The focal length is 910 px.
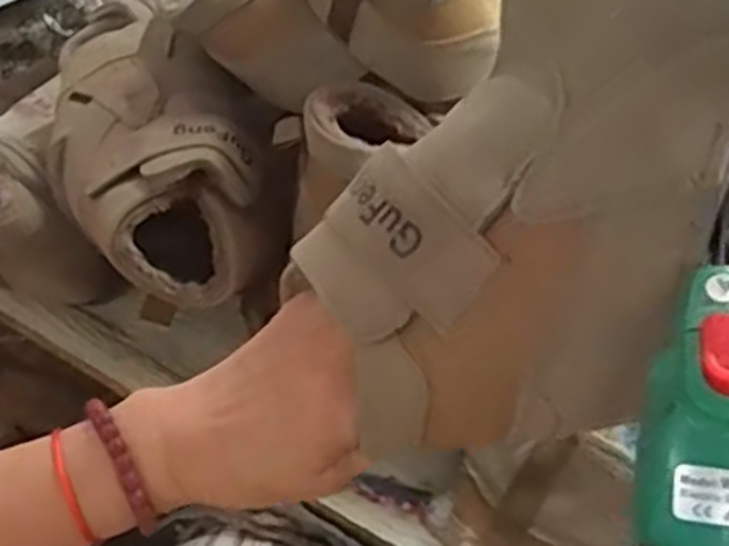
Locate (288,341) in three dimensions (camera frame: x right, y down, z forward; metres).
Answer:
(-0.033, 0.029, 0.379)

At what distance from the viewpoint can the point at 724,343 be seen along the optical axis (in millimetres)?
272

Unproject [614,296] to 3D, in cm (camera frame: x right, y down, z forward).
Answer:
(8.0, 0.8, 31.1)

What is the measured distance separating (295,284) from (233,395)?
58 millimetres

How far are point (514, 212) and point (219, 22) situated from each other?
0.329 m

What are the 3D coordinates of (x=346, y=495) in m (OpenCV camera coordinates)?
(-0.014, 0.147, 0.601)

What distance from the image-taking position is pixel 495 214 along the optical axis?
0.327 metres

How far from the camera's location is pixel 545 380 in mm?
323

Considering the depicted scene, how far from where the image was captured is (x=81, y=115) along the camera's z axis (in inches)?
25.41

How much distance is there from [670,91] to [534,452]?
10.50 inches

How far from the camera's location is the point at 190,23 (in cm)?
58.7

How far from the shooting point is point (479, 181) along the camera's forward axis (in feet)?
1.079

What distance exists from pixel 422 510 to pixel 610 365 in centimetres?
30.7

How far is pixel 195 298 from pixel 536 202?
0.295 m

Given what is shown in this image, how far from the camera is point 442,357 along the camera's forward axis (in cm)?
33.0

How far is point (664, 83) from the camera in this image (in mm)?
307

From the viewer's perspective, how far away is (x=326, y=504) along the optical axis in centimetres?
59.4
